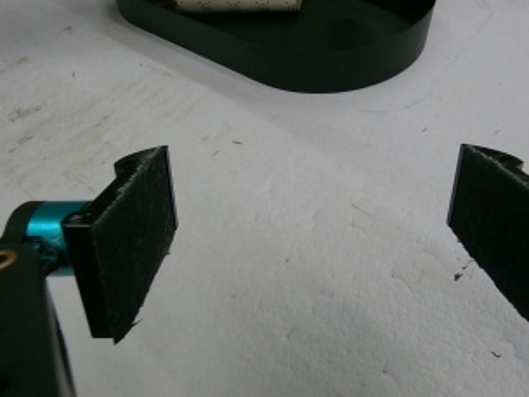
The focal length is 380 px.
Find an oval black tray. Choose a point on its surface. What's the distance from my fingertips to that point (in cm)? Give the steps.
Where the fingertips would meet: at (312, 210), depth ≈ 11.2 cm
Oval black tray: at (375, 11), depth ≈ 29.8 cm
Ahead = object depth - fingertip depth = 29.8 - 11.2 = 18.6 cm
Right of the fingertips ≈ 6.5 cm
Down from the fingertips ≈ -14.7 cm
Total distance = √(ahead² + right² + down²) = √(18.6² + 6.5² + (-14.7)²) = 24.6 cm
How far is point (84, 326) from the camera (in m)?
0.154
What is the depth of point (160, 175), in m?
0.101
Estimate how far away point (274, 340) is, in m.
0.145
